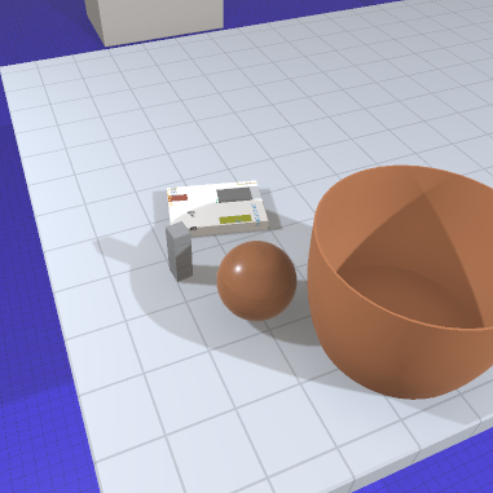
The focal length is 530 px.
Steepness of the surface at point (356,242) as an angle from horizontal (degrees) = 78
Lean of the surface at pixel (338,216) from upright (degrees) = 3
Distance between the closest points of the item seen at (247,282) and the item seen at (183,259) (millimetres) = 32
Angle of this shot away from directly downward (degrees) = 45
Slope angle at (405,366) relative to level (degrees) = 85
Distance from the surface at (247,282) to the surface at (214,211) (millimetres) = 142
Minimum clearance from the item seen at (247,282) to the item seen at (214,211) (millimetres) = 63
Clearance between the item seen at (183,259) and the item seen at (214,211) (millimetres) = 36
